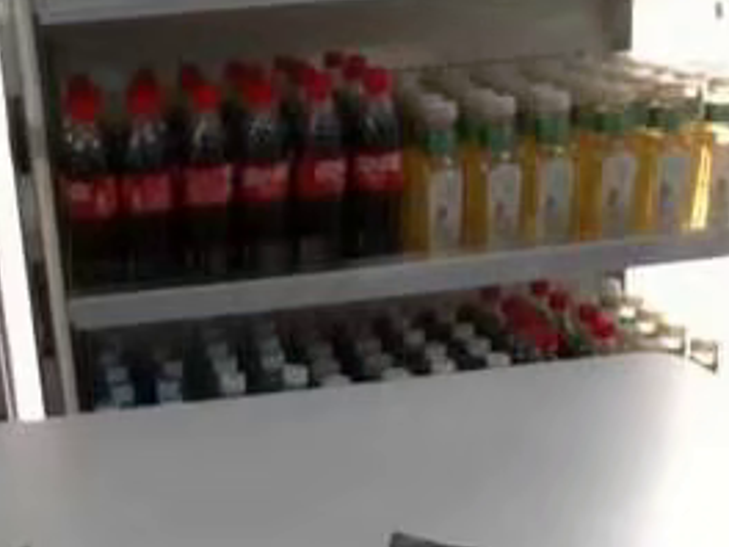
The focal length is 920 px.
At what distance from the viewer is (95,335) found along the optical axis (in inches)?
51.54

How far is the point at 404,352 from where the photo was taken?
1.310 metres

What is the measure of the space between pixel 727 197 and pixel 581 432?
810 mm

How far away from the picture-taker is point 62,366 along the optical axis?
1056 mm

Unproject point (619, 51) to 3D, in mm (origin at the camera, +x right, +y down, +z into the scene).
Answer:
(389, -343, 1579)

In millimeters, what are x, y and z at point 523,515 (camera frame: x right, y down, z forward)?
(78, 122, 472)

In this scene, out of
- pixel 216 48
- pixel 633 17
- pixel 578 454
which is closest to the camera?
pixel 578 454

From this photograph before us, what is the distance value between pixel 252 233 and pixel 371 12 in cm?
49.6

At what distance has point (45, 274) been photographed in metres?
1.031

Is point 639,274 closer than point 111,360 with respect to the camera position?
No

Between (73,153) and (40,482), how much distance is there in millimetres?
630

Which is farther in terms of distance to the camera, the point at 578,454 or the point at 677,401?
the point at 677,401

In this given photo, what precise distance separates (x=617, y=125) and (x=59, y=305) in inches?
28.31

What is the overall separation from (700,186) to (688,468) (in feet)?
2.673

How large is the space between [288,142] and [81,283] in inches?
12.04

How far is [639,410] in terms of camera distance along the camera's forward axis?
1.950 feet

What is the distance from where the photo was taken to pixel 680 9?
4.755ft

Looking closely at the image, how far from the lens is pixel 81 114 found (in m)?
1.051

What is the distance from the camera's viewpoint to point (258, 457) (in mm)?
530

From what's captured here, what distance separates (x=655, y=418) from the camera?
1.922 ft

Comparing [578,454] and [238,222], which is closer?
[578,454]

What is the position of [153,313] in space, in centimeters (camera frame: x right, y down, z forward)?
(-25.9, 4.8, 110.0)

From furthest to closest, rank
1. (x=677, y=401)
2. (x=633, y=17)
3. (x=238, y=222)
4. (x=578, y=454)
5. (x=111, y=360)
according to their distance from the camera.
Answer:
(x=633, y=17)
(x=111, y=360)
(x=238, y=222)
(x=677, y=401)
(x=578, y=454)
